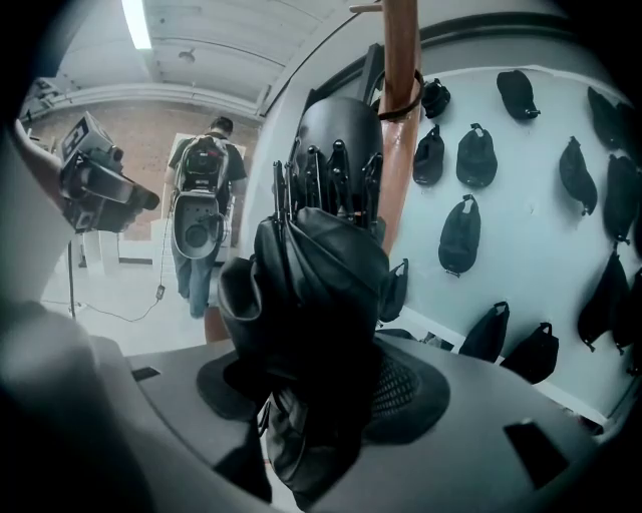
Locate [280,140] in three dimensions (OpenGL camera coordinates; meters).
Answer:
(-0.439, 1.247, -1.365)

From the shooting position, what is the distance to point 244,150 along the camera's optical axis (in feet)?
6.373

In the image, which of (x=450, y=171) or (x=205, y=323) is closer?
(x=450, y=171)

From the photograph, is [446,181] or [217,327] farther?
[217,327]

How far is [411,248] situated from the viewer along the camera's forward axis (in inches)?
23.01

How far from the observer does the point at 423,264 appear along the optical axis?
54.0cm

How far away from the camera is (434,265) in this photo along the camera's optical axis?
50.4 cm

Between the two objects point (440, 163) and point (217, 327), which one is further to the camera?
point (217, 327)

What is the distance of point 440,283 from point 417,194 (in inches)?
14.89

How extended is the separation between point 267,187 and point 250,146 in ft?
4.825

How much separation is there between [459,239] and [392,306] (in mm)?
355

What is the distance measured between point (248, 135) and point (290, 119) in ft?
4.133

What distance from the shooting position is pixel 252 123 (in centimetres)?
198.5

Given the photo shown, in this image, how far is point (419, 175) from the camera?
518 millimetres

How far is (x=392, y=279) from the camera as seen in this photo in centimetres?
59.5

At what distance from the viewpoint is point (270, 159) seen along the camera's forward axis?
4.536 ft

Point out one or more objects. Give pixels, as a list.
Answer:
- coat stand [398, 50]
- thin black strap [405, 110]
- umbrella [326, 250]

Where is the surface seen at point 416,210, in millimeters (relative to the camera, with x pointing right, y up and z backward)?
(408, 195, -569)
